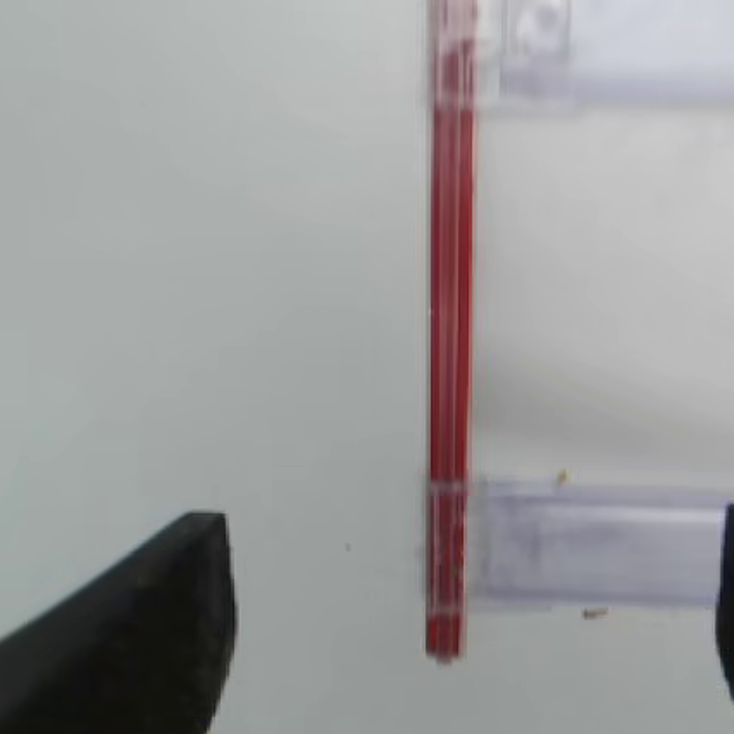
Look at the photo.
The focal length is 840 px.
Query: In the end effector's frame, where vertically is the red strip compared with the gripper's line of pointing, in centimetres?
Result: Should be 5.2 centimetres up.
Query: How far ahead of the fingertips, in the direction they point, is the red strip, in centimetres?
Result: Roughly 11.5 centimetres ahead of the tips.
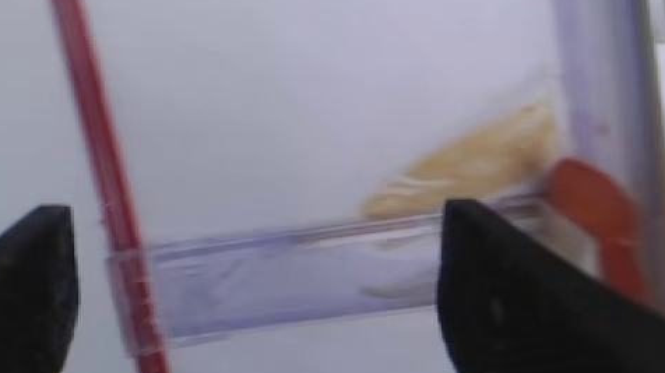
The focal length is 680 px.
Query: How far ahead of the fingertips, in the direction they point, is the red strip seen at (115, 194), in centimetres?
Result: Roughly 11.4 centimetres ahead of the tips.
